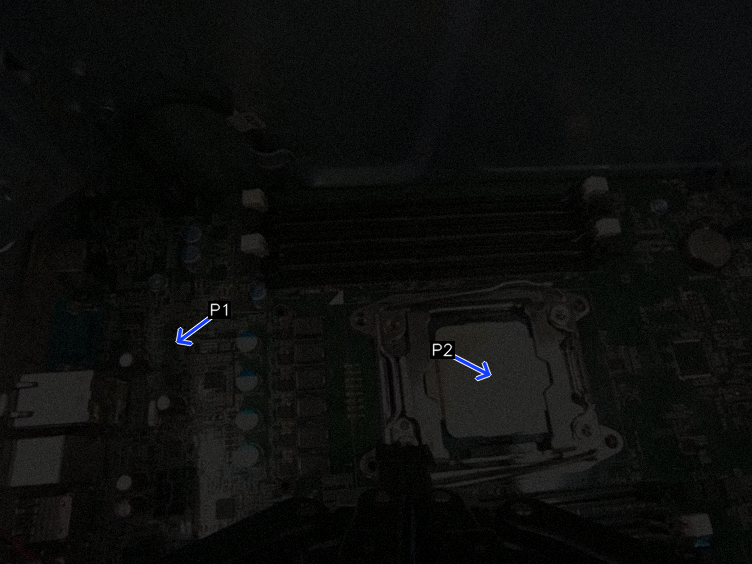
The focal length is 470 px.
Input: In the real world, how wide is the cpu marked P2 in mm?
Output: approx. 50 millimetres
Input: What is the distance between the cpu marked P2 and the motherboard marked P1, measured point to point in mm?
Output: approx. 124 millimetres
